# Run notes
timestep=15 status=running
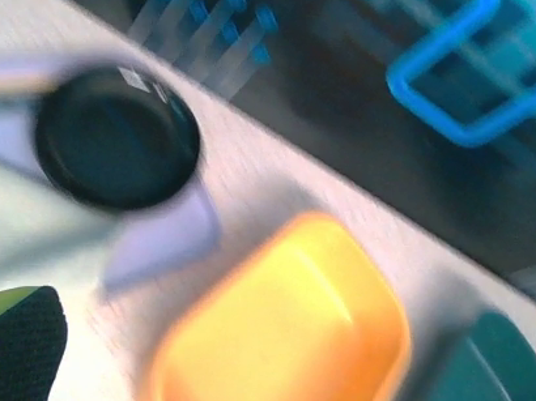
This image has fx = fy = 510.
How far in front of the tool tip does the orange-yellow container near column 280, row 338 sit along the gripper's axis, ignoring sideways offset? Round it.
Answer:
It's 26 centimeters.
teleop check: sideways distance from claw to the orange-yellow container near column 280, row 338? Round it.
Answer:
From here, 2 centimeters left.
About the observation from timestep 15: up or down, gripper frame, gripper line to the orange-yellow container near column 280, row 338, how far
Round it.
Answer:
The orange-yellow container near column 280, row 338 is 31 centimeters down.
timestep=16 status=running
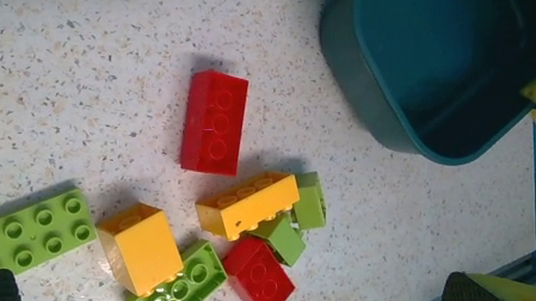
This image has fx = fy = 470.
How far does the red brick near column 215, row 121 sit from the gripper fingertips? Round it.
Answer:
About 20 centimeters straight-line.
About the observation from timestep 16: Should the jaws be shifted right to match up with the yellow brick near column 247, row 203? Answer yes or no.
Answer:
Yes.
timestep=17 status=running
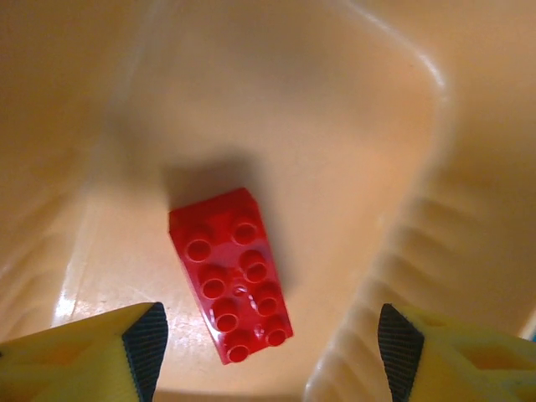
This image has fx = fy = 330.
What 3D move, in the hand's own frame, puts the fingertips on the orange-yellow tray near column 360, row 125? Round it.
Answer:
4 centimeters right, 4 centimeters up and 7 centimeters forward to reach the orange-yellow tray near column 360, row 125.
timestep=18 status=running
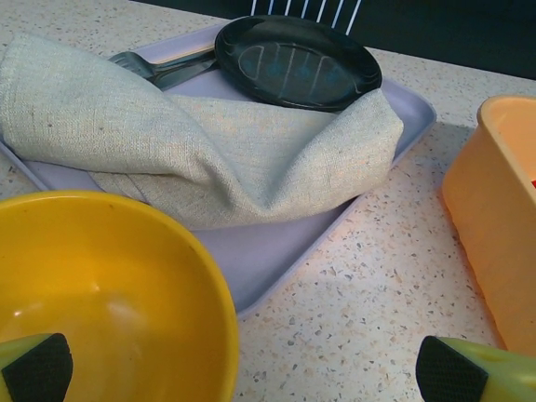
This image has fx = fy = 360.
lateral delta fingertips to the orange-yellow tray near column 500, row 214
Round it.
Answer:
Looks like 14 centimeters right.
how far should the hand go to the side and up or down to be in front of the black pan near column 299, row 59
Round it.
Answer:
Move 5 centimeters right and 6 centimeters up to align with the black pan near column 299, row 59.
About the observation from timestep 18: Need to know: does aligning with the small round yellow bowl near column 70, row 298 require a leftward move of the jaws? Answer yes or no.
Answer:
Yes.
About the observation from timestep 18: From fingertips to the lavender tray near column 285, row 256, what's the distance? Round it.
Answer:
roughly 11 centimeters
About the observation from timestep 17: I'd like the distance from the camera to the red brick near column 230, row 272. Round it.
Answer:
12 centimeters.
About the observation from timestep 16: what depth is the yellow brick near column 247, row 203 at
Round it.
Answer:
It's 30 centimeters away.
